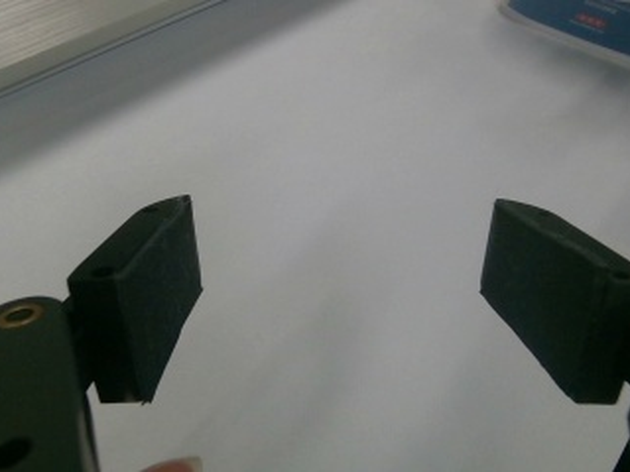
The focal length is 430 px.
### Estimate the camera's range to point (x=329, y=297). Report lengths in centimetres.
Approximately 18.2 centimetres

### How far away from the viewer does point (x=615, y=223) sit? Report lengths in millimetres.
Approximately 226 millimetres

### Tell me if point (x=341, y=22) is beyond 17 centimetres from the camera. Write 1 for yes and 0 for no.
1

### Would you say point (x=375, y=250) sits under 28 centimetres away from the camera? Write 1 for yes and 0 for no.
1

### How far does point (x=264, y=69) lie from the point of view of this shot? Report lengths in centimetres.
Approximately 25.0 centimetres

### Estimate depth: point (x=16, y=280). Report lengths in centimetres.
Approximately 16.8 centimetres

